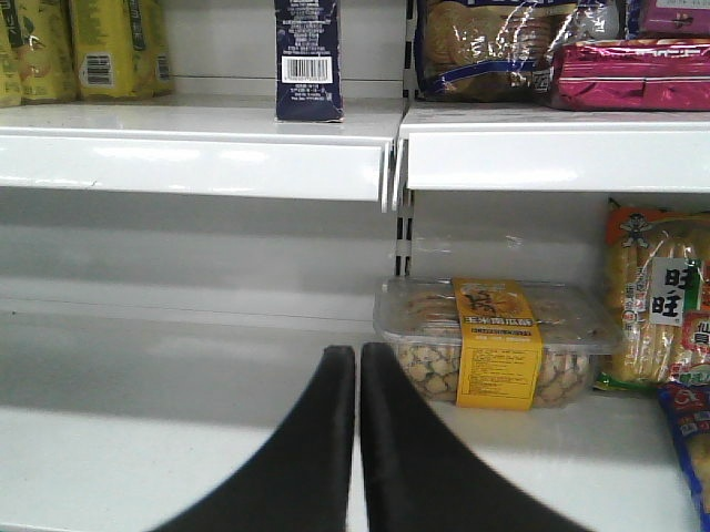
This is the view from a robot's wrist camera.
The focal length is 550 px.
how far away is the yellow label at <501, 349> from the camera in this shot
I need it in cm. 51.4 centimetres
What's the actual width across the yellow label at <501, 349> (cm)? 7.1 centimetres
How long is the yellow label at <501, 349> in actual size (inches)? 5.7 inches
